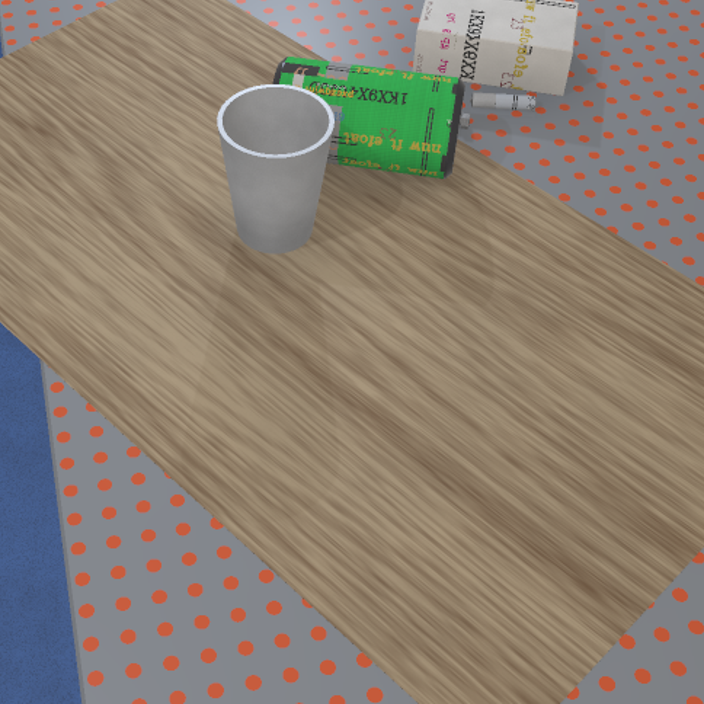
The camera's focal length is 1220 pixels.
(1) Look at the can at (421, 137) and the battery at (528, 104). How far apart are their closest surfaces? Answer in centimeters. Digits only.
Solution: 4.0
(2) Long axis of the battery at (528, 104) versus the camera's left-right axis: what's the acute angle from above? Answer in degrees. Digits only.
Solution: 3
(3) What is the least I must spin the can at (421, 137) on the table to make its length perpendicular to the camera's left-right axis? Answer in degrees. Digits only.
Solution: 85
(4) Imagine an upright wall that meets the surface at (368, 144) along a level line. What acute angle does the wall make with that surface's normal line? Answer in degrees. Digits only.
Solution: 83
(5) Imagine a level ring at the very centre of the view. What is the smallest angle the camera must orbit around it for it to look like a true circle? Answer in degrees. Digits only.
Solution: 41
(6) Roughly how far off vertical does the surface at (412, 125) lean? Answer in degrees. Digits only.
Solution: 36
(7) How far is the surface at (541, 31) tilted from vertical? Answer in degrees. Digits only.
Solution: 90
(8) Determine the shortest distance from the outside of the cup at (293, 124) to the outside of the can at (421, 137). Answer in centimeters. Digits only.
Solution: 2.0
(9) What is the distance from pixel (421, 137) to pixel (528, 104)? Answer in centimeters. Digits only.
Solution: 12.7
